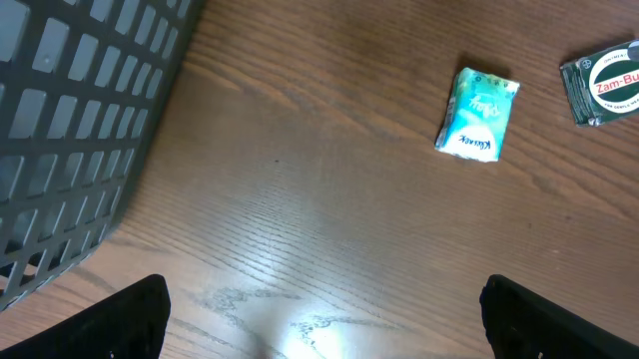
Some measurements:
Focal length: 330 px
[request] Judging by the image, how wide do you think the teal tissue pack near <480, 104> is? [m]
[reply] About 0.052 meters
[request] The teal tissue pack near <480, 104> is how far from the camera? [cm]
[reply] About 28.2 centimeters
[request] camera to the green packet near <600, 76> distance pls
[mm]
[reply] About 285 millimeters
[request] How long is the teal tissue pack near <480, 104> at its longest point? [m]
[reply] About 0.075 meters
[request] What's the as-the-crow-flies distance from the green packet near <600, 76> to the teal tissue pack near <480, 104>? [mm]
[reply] About 112 millimeters
